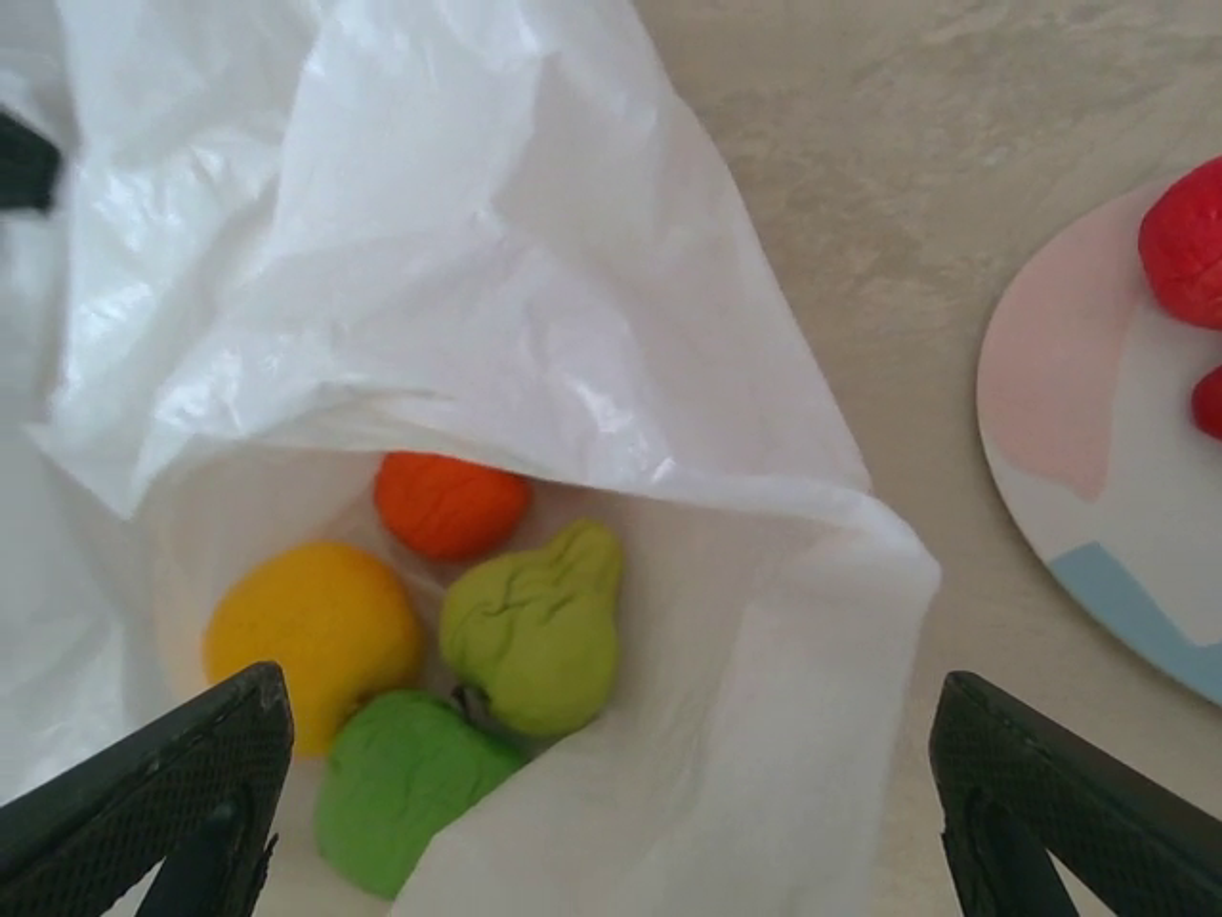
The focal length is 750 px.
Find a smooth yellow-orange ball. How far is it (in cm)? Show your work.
Pixel: (316, 619)
Edges: (255, 570), (362, 702)
Size in the image = √((362 - 255)² + (702 - 570)²) = 170 px
Real size ≈ 6.4 cm
Distance = focal length × real size / size in the image = 750 × 6.4 / 170 = 28.2 cm
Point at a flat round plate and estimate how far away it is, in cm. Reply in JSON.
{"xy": [1089, 440], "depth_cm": 29.0}
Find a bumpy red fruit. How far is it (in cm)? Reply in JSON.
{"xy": [1188, 237], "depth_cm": 27.1}
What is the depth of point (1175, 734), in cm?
24.2
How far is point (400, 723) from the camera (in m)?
0.25
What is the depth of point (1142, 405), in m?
0.29
